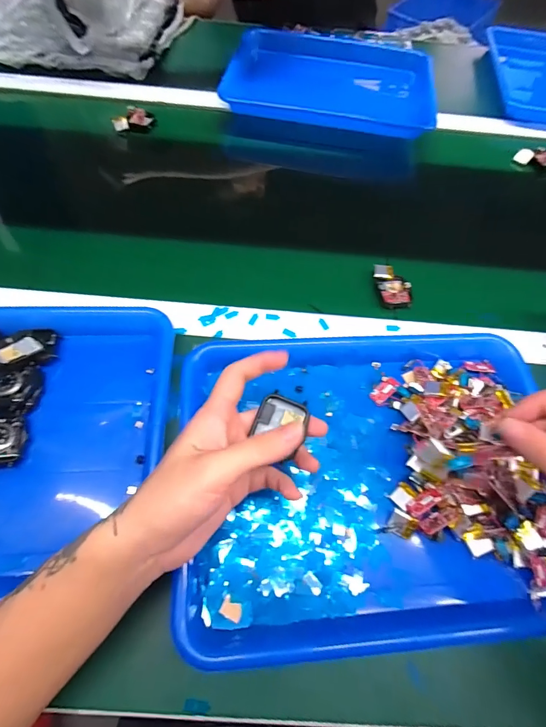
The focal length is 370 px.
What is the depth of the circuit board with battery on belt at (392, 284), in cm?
42.8
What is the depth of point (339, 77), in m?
0.593
